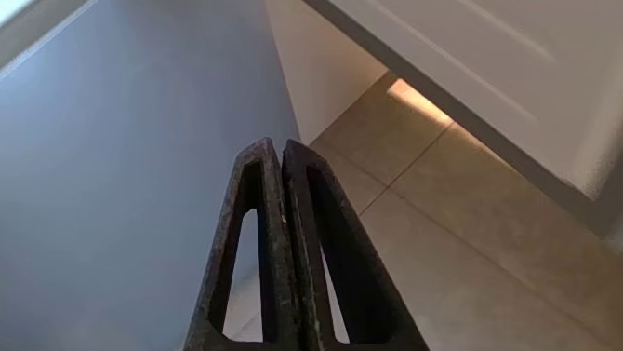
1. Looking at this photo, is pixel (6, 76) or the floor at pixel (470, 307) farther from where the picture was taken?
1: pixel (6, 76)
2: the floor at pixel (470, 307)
2
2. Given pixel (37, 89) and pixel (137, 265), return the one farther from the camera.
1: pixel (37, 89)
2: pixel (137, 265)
2
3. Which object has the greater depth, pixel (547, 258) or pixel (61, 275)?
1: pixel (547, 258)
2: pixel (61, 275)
1
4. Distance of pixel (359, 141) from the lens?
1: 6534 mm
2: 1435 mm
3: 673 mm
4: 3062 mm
2
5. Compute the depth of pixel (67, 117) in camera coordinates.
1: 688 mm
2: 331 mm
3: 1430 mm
1
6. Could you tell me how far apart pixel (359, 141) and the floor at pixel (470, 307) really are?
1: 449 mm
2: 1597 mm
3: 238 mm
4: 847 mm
1
